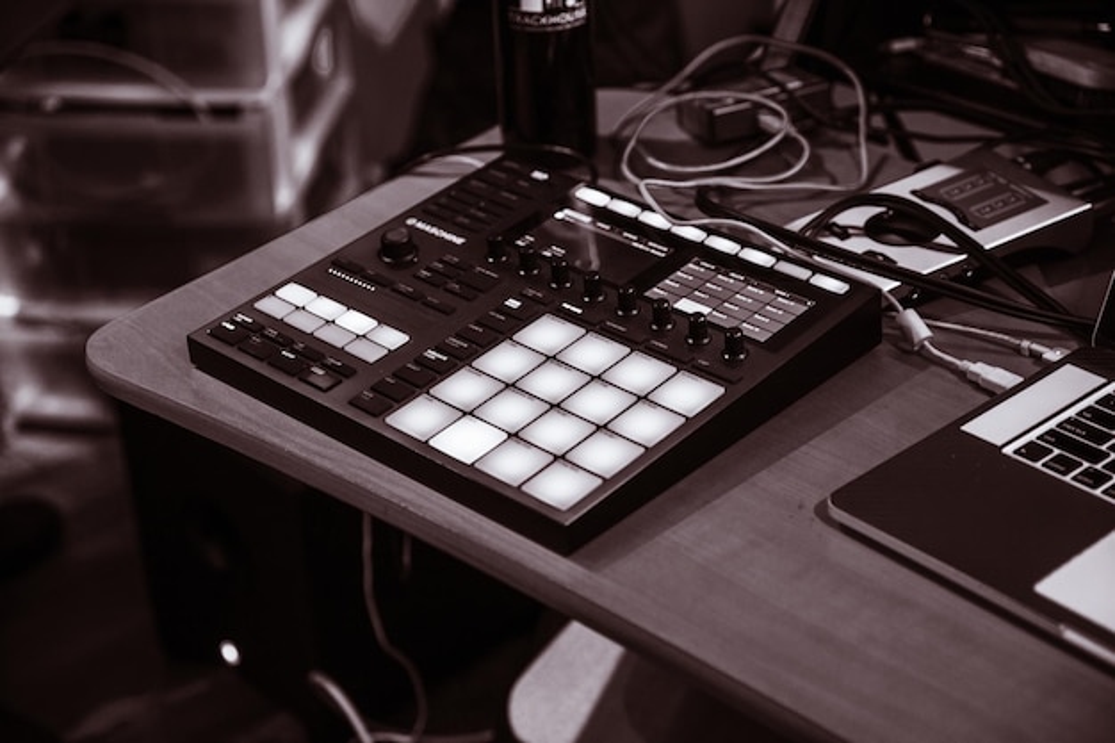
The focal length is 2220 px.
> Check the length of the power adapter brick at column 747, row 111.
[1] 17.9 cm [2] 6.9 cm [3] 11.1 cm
3
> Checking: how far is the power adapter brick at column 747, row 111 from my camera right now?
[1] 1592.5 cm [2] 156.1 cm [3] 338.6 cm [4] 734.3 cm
2
